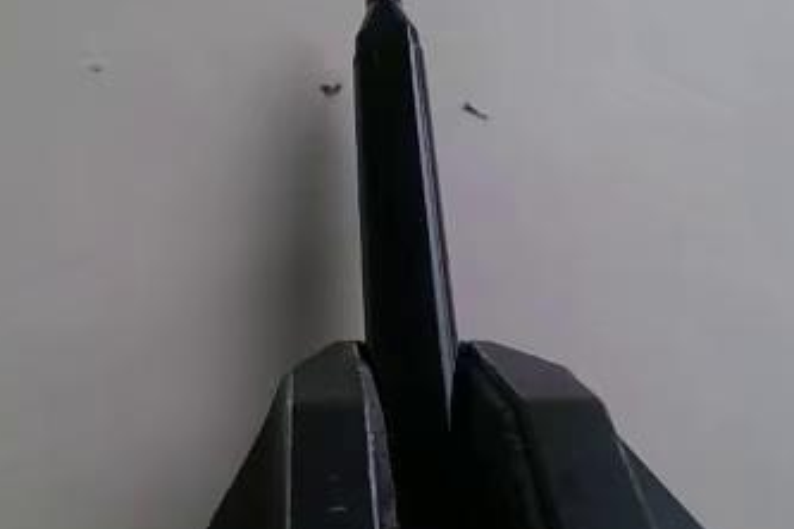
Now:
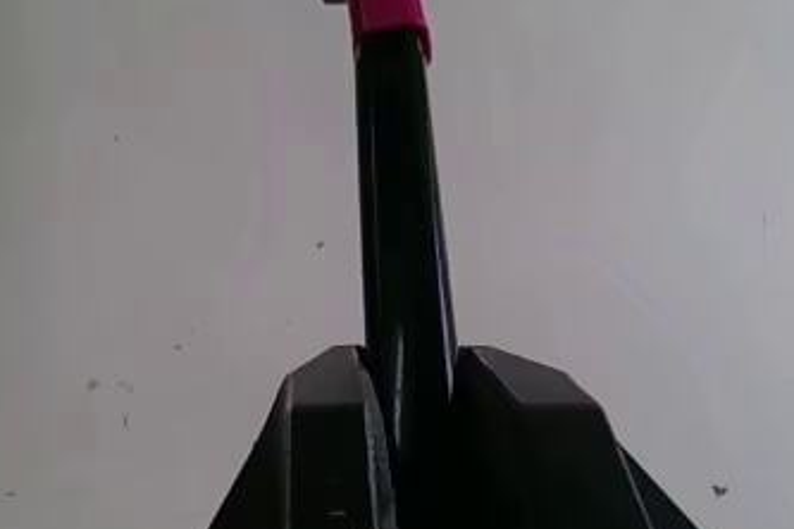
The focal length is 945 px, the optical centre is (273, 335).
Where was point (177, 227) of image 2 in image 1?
out of view
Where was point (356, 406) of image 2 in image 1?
on the gripper
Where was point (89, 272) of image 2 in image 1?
out of view
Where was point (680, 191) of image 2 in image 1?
out of view
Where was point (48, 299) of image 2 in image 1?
out of view
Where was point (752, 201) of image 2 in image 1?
out of view
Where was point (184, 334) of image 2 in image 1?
out of view
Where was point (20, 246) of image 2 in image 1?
out of view
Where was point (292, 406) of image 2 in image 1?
on the gripper
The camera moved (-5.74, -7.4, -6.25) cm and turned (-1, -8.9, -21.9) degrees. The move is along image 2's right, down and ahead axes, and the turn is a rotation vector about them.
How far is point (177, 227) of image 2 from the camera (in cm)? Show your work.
Match in image 1: out of view, so can't triangulate
Depth by eye ≈ 19.2 cm
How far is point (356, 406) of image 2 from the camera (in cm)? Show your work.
Match in image 1: it moves with the camera, so can't triangulate
Depth by eye ≈ 7.7 cm
